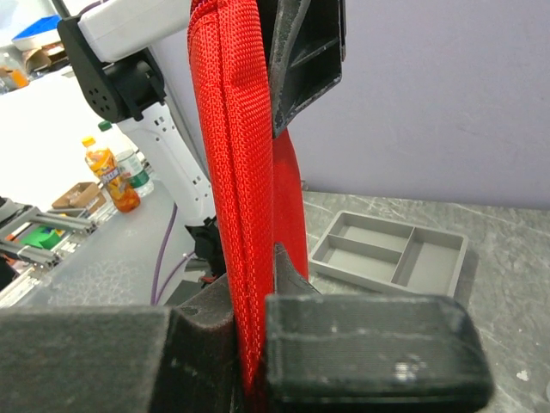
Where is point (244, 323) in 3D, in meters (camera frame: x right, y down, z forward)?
(-0.008, 0.027, 0.075)

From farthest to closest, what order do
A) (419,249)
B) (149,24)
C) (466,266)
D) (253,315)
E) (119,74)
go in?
1. (419,249)
2. (466,266)
3. (119,74)
4. (149,24)
5. (253,315)

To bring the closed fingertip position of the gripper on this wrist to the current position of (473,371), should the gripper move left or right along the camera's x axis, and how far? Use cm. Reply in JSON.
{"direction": "right", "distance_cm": 2.0}

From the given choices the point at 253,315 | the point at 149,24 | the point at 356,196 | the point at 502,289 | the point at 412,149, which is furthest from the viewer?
the point at 356,196

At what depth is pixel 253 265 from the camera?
7.9 centimetres

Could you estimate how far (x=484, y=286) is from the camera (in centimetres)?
51.3

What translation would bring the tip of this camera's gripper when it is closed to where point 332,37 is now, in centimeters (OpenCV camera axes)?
(3.4, -11.8, 5.5)

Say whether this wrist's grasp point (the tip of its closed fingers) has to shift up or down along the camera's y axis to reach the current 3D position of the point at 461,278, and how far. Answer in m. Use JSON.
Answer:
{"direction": "down", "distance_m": 0.101}

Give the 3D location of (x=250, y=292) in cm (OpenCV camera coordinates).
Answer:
(-0.7, 2.0, 7.8)

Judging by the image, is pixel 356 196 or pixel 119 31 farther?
pixel 356 196

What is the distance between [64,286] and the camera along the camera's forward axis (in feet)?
2.40

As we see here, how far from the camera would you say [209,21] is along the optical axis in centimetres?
8.0

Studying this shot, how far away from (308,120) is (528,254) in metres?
0.47

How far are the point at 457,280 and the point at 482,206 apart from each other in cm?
22.1

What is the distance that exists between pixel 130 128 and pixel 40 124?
2230 mm

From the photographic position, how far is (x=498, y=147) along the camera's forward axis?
0.59 meters

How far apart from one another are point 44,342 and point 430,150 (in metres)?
0.70

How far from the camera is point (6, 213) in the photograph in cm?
92.0

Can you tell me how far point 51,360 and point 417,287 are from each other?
1.887 feet

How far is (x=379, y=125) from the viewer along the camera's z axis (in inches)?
26.01

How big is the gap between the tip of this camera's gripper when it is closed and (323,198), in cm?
63.6

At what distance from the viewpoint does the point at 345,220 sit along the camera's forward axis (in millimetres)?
682

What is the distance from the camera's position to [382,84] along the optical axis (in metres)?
0.61

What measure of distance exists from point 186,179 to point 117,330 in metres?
0.49

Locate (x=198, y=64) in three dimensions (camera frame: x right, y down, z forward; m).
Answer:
(-0.020, -0.034, 0.082)

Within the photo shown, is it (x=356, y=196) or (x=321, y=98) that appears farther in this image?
(x=356, y=196)

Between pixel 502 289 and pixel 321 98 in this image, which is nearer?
pixel 502 289
